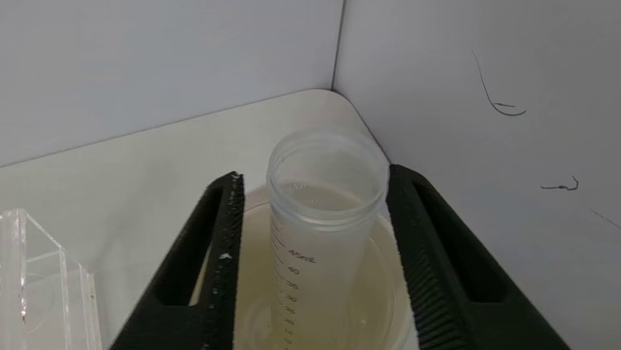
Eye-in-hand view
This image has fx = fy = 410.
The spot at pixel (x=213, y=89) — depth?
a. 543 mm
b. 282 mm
b
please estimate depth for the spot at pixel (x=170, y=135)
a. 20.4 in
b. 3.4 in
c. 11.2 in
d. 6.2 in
c
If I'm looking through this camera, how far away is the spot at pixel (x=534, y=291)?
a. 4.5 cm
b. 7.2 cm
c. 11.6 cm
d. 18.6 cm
d
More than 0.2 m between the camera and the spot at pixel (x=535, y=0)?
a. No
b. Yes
a
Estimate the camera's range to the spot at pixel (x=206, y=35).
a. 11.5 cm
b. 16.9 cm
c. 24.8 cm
c
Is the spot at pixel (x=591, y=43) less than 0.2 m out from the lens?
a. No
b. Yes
b
